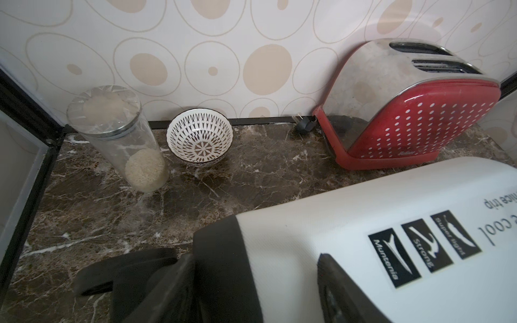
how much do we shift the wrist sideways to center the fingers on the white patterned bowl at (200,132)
11.3 cm to the left.
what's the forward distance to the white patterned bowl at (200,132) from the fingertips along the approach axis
About 28.5 cm.
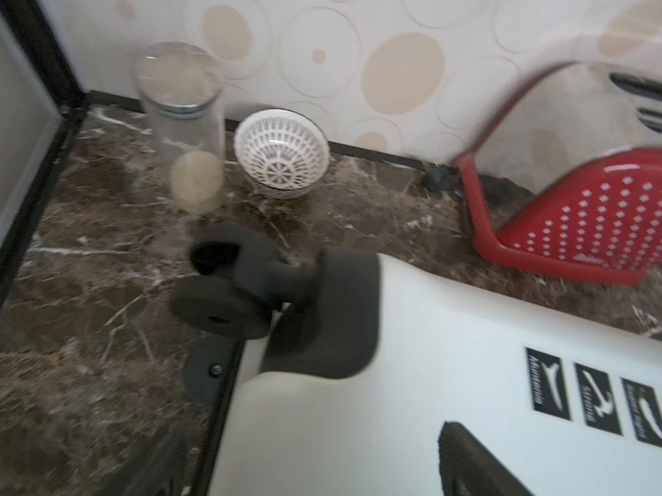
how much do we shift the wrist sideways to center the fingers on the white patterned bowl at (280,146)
4.2 cm to the left.
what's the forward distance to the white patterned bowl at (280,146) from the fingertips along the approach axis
About 36.9 cm.
